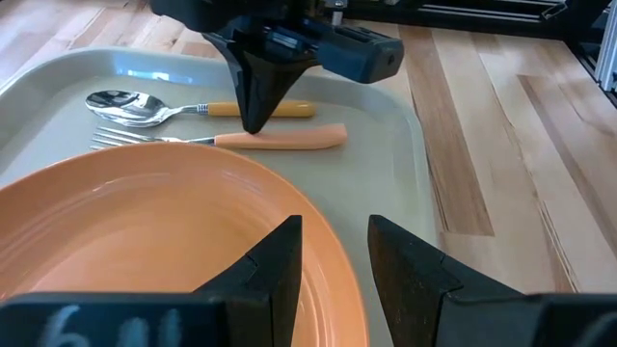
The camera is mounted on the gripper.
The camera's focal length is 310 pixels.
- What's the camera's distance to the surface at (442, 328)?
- The surface at (442, 328) sits about 60 millimeters away.
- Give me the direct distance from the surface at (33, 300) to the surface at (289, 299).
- Looks like 52 millimeters.
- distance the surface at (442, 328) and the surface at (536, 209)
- Estimated: 249 millimeters.
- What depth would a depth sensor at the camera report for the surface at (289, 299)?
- Roughly 77 millimeters.
